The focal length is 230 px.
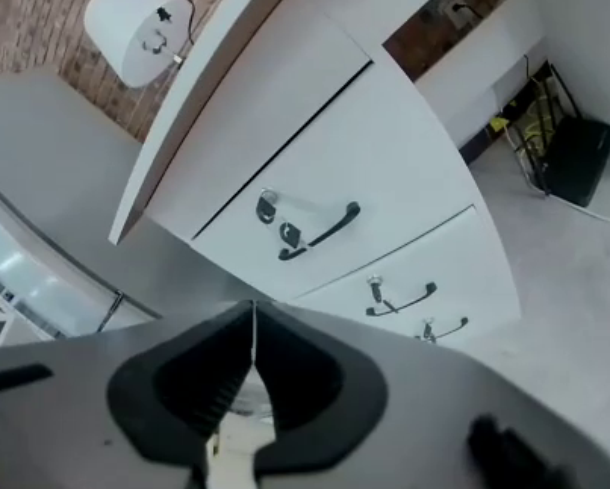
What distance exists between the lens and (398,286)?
0.349 meters

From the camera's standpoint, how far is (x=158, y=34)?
0.266 m

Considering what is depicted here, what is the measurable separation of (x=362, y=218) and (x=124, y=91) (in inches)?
37.14

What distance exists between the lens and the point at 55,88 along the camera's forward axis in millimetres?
380

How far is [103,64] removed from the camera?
46.3cm

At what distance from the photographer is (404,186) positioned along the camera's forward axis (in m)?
0.224

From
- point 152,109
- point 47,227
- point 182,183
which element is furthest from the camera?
point 152,109

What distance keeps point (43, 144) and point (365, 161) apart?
0.788 m

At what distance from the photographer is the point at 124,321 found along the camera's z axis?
0.400 meters

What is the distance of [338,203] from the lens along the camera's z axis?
24.1 cm

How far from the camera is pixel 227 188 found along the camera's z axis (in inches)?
9.24

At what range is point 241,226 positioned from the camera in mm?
273

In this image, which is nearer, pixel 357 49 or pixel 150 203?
pixel 357 49

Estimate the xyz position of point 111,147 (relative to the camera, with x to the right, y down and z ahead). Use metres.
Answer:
(-0.627, -0.292, 0.528)

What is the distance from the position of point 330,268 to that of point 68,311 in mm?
653

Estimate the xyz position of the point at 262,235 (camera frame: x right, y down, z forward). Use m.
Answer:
(-0.052, -0.010, 0.282)

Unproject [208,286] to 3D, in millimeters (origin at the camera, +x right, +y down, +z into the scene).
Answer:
(-267, 128, 618)

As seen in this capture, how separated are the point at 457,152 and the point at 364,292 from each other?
0.236 m

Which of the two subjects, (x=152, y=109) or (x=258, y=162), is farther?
(x=152, y=109)

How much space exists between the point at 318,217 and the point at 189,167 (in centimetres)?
15.3

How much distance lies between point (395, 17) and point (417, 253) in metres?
0.258

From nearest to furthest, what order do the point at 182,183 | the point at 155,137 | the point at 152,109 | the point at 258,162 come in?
the point at 155,137, the point at 258,162, the point at 182,183, the point at 152,109

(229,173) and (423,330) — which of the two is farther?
(423,330)
